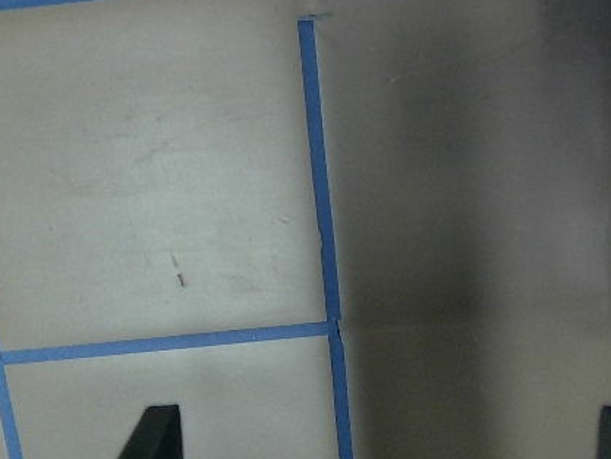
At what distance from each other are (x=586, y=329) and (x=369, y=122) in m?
0.207

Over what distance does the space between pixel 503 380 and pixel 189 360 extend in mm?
220

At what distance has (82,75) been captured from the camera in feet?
1.434

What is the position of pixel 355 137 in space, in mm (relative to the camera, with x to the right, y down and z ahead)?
(33, -60, 440)

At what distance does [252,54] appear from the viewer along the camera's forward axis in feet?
1.412

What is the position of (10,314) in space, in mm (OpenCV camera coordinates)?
(-204, 59, 478)

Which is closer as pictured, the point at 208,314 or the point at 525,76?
the point at 525,76

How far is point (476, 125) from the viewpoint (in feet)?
1.429

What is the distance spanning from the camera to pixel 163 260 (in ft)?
1.524

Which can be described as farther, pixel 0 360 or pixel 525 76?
pixel 0 360

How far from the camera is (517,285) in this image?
0.460 m

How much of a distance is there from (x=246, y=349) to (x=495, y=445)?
0.191 m

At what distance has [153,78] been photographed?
436 mm

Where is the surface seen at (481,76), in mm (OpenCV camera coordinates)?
(113, -98, 428)

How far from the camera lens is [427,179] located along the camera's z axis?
445mm

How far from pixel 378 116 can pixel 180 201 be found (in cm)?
14.3

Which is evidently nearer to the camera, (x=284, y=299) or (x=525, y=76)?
(x=525, y=76)

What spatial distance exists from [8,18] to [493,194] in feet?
1.092

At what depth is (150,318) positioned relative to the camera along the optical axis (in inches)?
18.69

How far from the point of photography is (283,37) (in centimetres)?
42.7

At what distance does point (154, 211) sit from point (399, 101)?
178 millimetres
